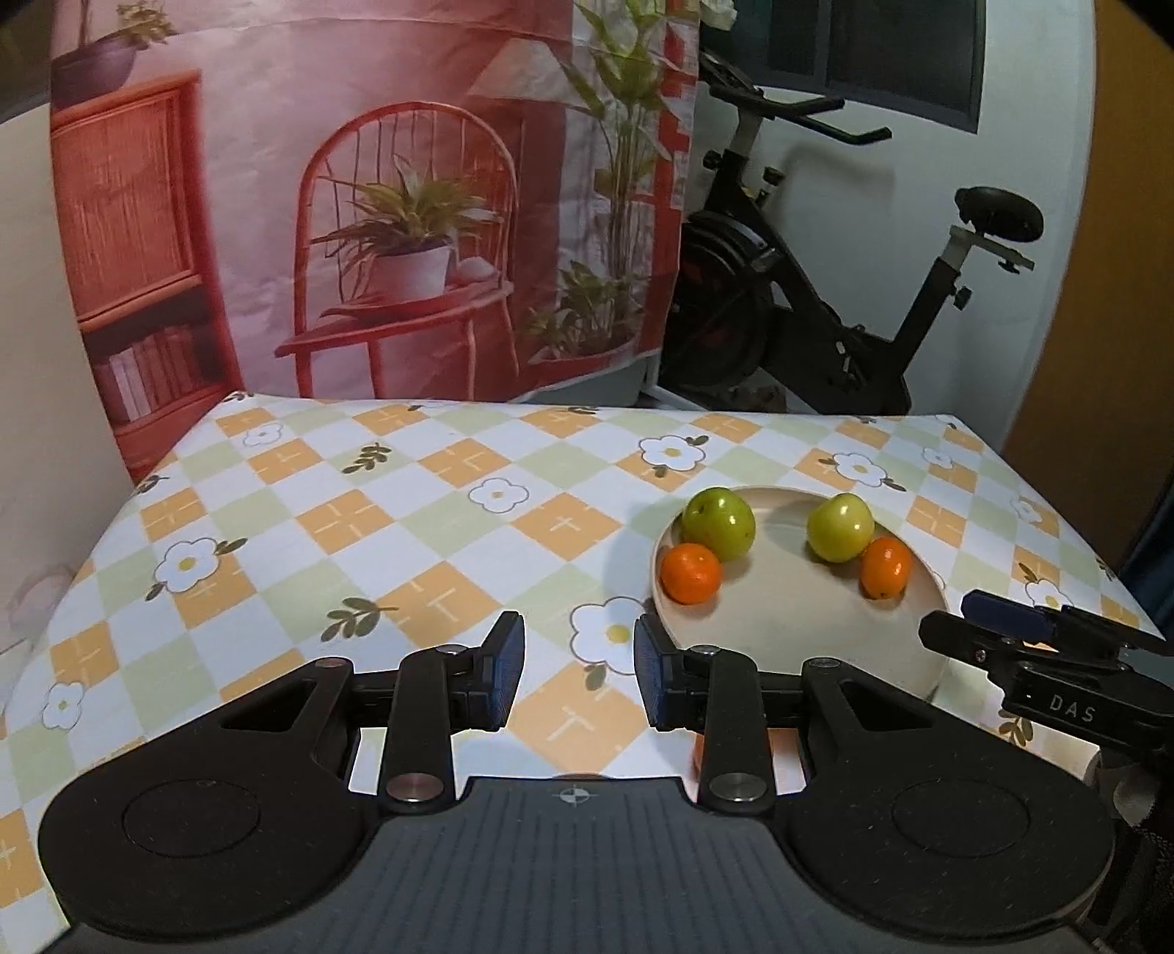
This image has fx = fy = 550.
Measured from the camera, the farther of the beige plate near (784, 607) and the exercise bike near (727, 329) is the exercise bike.
From the image, the width of the small orange near (690, 571) is estimated at 3.6 cm.
By my estimate, the small orange near (690, 571) is 30.4 cm from the camera.
